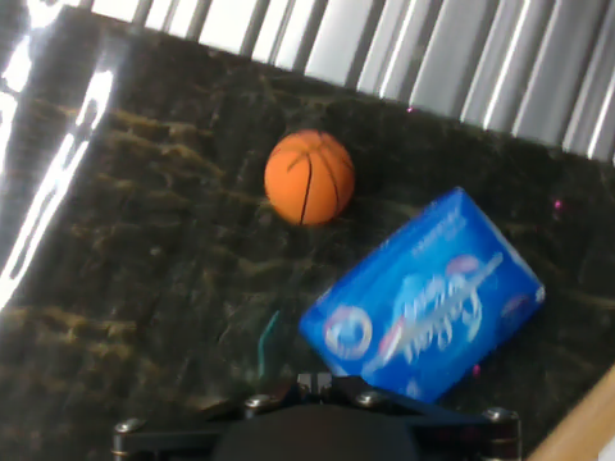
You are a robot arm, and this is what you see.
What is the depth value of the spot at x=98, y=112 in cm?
It's roughly 42 centimeters from the lens.
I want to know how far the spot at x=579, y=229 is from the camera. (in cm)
About 42 centimeters from the camera.
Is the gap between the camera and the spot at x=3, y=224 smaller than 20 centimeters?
No.
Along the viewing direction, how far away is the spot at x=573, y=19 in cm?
Roughly 42 centimeters from the viewpoint.
